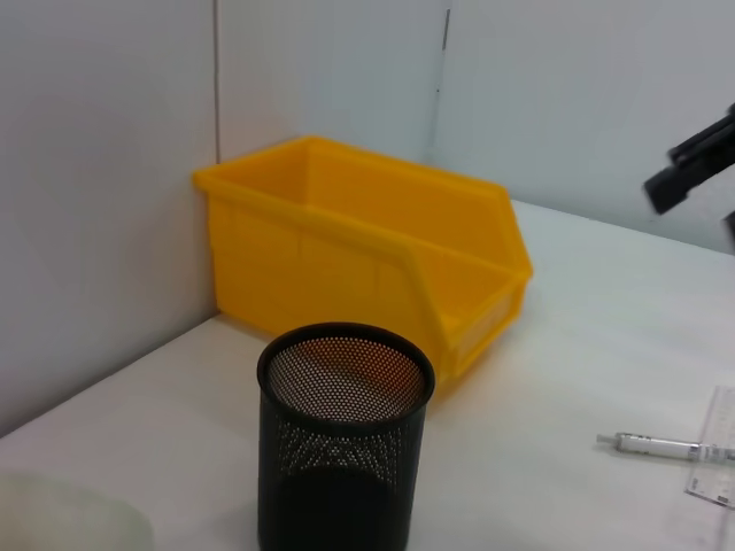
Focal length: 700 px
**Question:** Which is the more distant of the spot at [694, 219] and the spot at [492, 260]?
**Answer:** the spot at [694, 219]

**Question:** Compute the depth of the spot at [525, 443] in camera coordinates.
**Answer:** 452 mm

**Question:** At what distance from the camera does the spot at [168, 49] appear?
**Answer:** 452 mm

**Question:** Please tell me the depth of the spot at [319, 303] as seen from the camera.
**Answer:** 489 mm

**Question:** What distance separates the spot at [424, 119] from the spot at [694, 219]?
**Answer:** 323 mm

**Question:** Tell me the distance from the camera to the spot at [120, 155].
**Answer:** 444 mm

